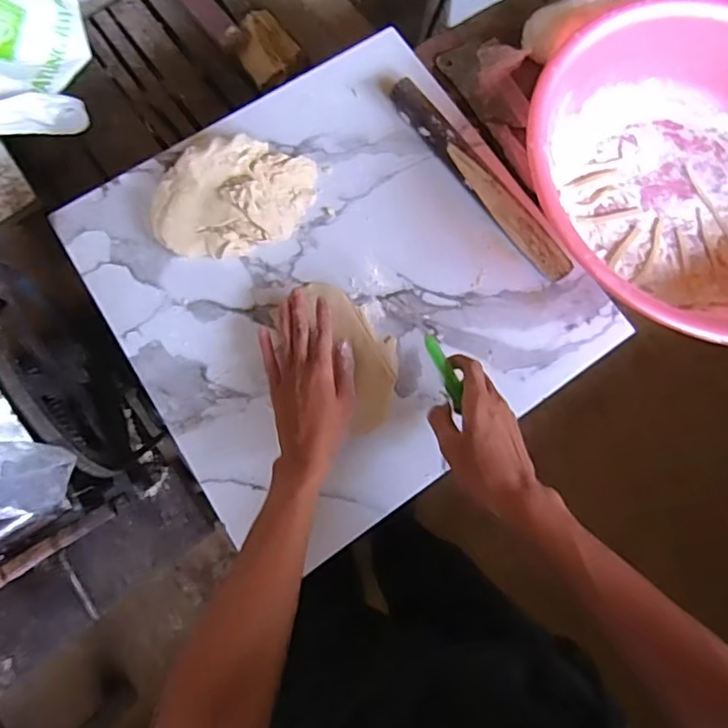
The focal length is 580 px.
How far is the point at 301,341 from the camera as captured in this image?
61.0 cm

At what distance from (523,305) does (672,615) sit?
34.8 cm

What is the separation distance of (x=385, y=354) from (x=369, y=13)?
2.560 feet

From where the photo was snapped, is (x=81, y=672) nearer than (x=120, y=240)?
No

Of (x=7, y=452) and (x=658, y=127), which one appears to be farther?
(x=658, y=127)

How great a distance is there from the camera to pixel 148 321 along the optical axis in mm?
654

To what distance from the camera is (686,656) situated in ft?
1.369

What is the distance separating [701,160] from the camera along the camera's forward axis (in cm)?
72.5

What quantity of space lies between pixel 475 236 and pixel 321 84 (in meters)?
0.281

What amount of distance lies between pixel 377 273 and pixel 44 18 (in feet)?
2.252

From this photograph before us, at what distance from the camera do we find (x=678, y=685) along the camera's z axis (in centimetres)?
41.8

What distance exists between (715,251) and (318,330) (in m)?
0.508

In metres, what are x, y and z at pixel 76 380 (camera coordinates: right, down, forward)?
(-0.316, 0.012, 0.654)

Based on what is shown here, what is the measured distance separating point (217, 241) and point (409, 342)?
245 mm

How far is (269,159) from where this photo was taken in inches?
25.62

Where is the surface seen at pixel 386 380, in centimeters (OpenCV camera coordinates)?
(2.5, 1.3, 65.6)

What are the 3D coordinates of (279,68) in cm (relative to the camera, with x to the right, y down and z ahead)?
(-16.7, -58.5, 106.4)

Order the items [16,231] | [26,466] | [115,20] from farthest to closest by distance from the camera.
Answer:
[115,20] → [16,231] → [26,466]

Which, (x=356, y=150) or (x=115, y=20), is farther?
(x=115, y=20)

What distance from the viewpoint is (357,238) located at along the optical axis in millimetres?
677

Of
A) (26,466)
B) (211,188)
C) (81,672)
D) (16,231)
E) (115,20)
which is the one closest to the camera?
(26,466)

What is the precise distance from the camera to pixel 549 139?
627 mm

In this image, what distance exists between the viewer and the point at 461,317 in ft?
2.195
